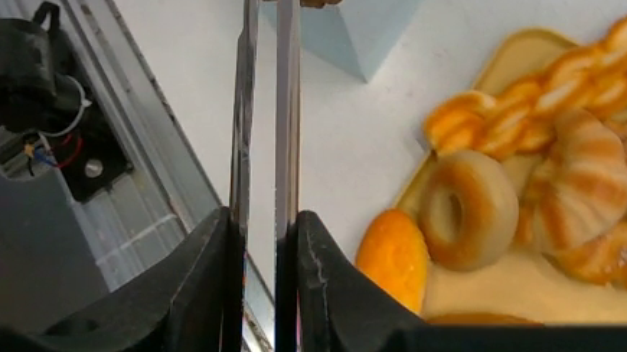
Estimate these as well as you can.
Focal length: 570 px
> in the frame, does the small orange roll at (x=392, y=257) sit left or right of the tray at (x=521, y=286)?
Left
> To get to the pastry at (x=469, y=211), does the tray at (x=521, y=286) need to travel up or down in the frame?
Up
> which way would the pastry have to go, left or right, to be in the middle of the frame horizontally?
Left
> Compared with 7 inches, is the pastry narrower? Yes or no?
Yes
